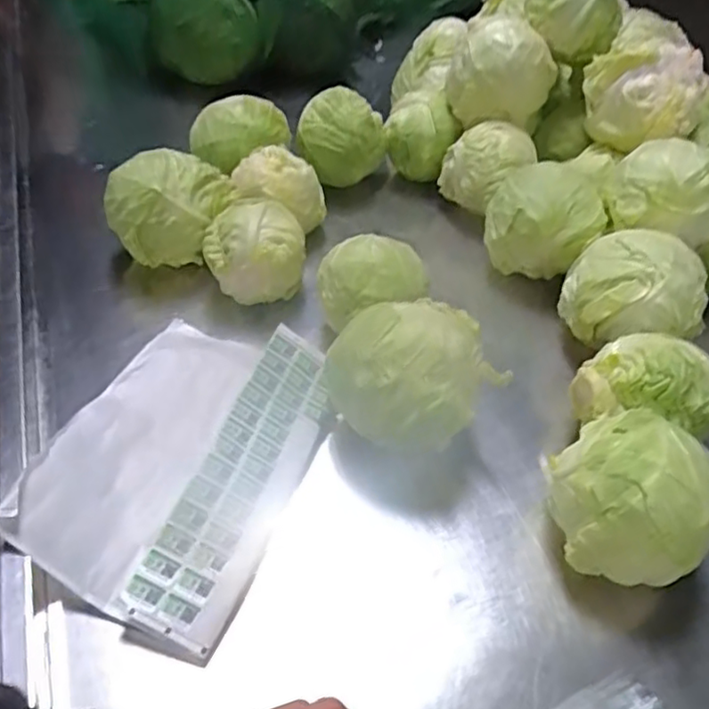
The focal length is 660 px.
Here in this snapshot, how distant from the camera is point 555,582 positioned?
1.674 ft

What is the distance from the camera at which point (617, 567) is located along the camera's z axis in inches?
18.63

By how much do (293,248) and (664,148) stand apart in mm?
385

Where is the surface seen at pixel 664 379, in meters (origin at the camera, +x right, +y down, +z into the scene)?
(0.245, 0.020, 0.519)

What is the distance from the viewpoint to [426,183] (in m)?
0.856

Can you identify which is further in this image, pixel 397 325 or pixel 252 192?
pixel 252 192

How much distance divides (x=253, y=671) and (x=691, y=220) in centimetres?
57.7

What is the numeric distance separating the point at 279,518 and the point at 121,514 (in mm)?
127

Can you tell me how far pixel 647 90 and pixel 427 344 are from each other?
42.4 centimetres

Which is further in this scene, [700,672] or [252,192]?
[252,192]

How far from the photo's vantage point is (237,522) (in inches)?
19.58

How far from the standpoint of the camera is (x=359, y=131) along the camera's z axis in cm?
78.9

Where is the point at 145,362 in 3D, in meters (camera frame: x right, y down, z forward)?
(-0.193, 0.007, 0.609)

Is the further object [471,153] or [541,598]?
[471,153]

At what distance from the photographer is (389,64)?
1.079 m

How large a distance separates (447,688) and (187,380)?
0.334m

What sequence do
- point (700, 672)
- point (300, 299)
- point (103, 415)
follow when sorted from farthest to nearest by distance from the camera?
point (300, 299), point (103, 415), point (700, 672)

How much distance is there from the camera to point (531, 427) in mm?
592

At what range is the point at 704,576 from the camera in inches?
20.49

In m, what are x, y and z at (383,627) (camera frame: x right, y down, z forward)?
(0.021, 0.203, 0.490)

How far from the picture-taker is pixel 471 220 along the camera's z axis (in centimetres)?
85.8

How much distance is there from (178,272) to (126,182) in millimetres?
116

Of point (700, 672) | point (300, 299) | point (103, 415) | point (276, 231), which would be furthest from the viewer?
point (300, 299)
